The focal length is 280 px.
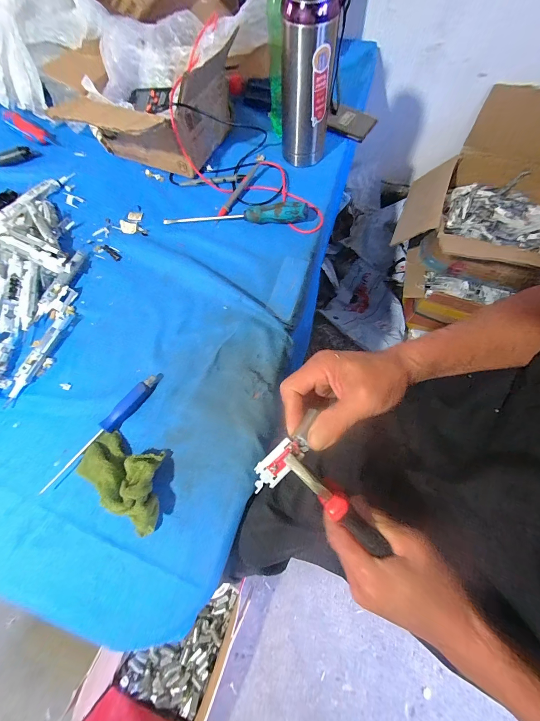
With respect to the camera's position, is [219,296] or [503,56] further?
[503,56]

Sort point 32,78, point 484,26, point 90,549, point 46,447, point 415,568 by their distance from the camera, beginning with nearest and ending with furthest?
point 415,568 → point 90,549 → point 46,447 → point 32,78 → point 484,26

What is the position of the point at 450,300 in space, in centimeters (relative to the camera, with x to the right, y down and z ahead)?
(54.0, -17.9, 84.3)

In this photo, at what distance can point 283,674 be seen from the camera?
0.772 metres

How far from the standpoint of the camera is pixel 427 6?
594 mm

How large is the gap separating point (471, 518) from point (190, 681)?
886mm

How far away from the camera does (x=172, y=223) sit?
0.501m

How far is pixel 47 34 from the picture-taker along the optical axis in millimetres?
484

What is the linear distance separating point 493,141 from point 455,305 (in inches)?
16.67

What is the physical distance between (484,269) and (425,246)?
0.519ft

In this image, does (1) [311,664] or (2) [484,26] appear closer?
(2) [484,26]

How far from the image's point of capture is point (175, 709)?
0.710m

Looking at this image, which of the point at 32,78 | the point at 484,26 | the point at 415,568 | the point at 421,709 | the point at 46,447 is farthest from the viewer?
the point at 421,709

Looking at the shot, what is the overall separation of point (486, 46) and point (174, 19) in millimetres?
651

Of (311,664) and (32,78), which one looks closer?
(32,78)

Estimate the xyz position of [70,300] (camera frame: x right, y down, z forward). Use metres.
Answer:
(-0.316, -0.094, 0.448)

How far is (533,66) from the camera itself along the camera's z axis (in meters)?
0.620

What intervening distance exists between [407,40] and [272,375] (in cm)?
83.8

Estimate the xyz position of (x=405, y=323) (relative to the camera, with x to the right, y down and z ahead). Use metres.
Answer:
(0.490, -0.135, 1.024)

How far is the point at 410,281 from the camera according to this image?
2.972 ft

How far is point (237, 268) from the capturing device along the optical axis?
0.459 m

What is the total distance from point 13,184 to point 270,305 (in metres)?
0.573

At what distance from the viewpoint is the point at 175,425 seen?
0.381m
